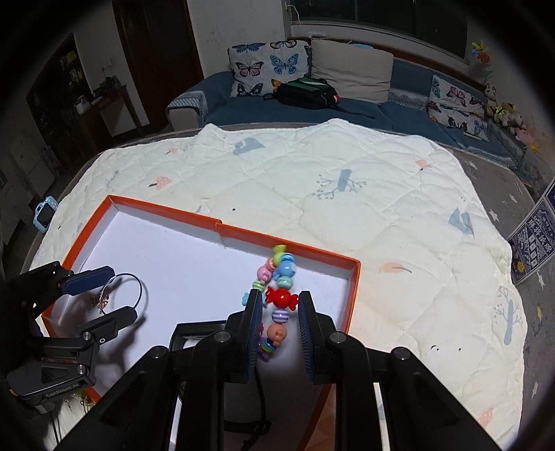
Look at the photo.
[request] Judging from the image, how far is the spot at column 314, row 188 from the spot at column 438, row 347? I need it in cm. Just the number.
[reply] 20.0
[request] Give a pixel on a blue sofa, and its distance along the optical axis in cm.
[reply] column 370, row 111, 110.4 cm
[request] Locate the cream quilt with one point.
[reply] column 347, row 180
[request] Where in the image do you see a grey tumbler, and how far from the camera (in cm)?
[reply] Not in frame
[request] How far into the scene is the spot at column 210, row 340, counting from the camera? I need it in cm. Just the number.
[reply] 7.2
